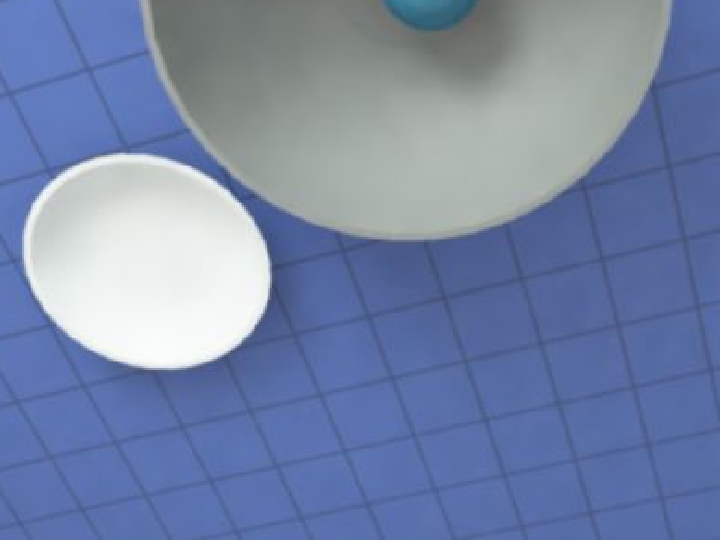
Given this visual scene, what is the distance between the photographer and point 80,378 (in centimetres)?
49.5

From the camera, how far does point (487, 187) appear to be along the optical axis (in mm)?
366

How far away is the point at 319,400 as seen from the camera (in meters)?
0.492

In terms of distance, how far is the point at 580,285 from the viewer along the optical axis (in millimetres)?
446

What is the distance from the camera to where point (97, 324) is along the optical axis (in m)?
0.461

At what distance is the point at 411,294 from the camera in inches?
17.95
